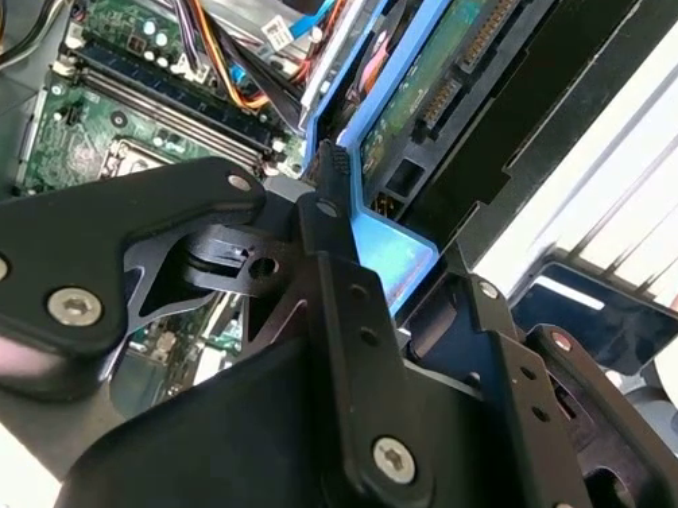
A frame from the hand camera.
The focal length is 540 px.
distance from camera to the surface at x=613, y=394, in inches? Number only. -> 4
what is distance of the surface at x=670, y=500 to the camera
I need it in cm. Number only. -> 9
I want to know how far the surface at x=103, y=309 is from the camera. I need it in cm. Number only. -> 7
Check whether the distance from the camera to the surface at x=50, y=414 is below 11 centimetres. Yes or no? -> yes
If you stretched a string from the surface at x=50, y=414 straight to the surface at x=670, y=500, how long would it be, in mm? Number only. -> 92
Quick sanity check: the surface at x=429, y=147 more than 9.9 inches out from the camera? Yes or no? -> no
